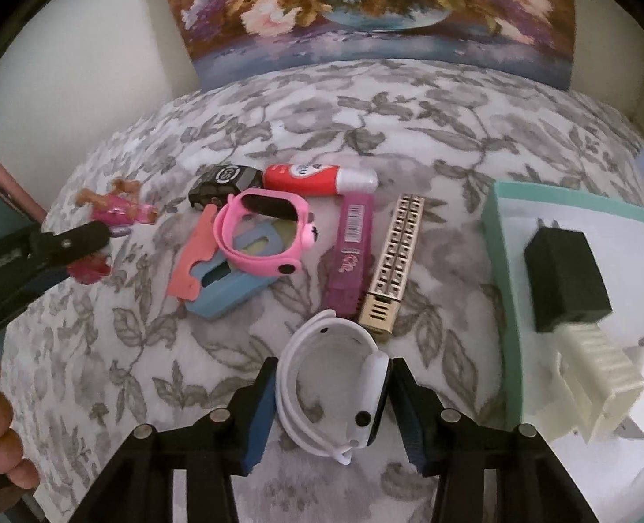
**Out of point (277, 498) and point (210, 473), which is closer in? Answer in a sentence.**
That would be point (210, 473).

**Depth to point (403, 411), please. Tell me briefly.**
Somewhere near 8.2 cm.

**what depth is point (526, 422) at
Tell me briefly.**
About 8.6 cm.

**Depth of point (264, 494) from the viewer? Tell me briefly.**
Somewhere near 9.9 cm.

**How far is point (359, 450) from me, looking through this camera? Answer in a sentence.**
Its depth is about 10.4 cm.

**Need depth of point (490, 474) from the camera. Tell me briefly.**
Looks like 8.0 cm.

